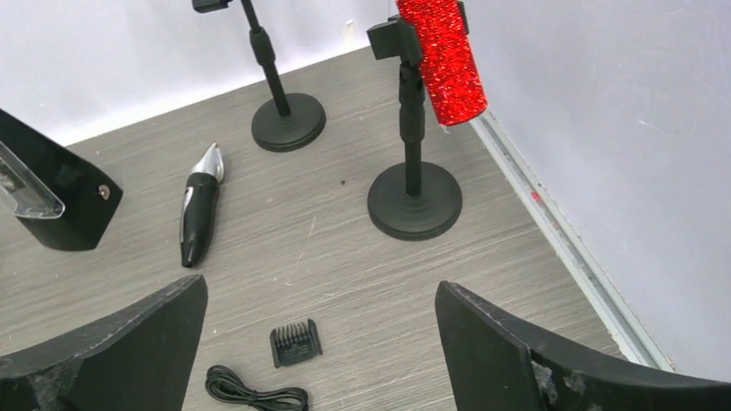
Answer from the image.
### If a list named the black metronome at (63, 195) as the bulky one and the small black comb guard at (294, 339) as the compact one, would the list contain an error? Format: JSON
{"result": "no"}

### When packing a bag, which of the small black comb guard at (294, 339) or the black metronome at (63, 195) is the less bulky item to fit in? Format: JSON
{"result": "the small black comb guard"}

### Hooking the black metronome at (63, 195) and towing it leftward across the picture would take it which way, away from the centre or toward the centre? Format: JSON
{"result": "away from the centre"}

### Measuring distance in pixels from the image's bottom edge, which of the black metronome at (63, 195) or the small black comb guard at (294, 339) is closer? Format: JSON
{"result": "the small black comb guard"}

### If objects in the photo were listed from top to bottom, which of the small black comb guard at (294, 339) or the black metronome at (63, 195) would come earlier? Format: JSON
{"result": "the black metronome"}

